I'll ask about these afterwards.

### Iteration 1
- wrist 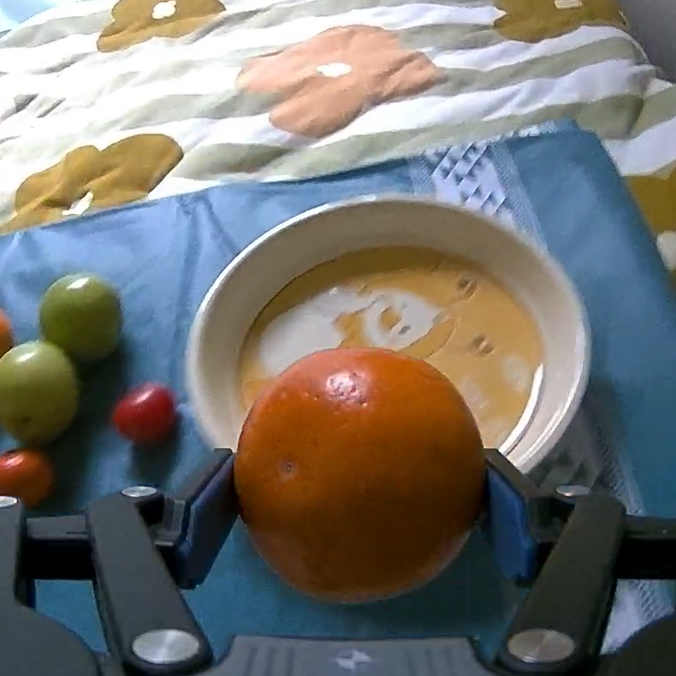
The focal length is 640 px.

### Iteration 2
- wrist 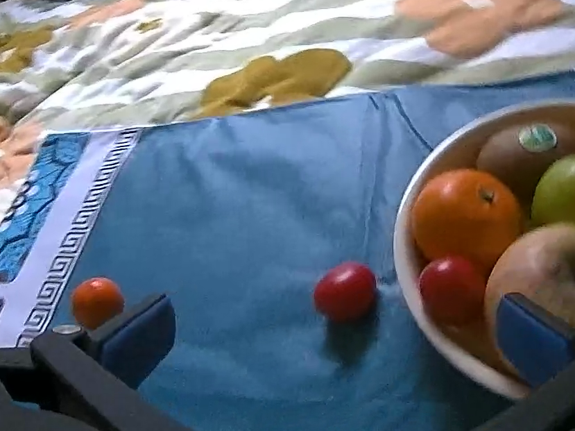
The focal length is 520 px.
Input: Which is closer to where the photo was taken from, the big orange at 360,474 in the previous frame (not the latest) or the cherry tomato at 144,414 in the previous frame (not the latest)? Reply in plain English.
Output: The big orange at 360,474 in the previous frame (not the latest) and the cherry tomato at 144,414 in the previous frame (not the latest) differ in depth, and the closer of them is the big orange.
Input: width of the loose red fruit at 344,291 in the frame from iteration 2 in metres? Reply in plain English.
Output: The real width of the loose red fruit at 344,291 in the frame from iteration 2 is roughly 0.034 metres.
